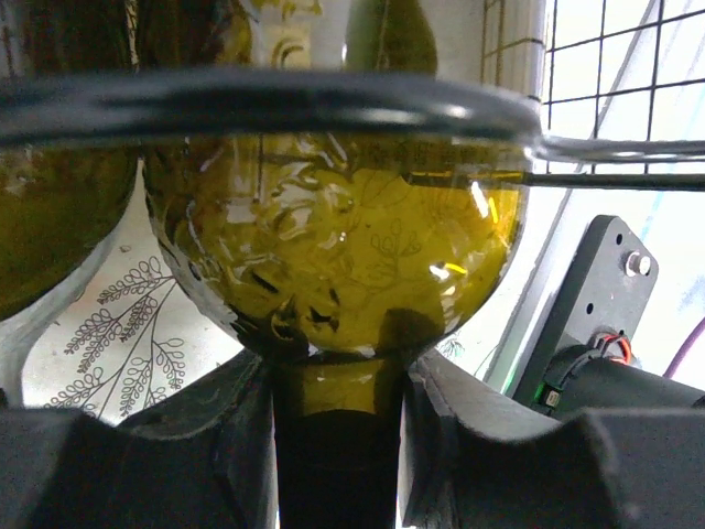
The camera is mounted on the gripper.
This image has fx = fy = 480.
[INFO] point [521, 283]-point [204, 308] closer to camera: point [204, 308]
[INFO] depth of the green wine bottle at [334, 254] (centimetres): 7.7
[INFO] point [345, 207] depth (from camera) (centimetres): 7.4
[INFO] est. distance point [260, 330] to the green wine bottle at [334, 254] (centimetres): 2.1
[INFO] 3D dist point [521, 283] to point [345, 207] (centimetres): 17.3
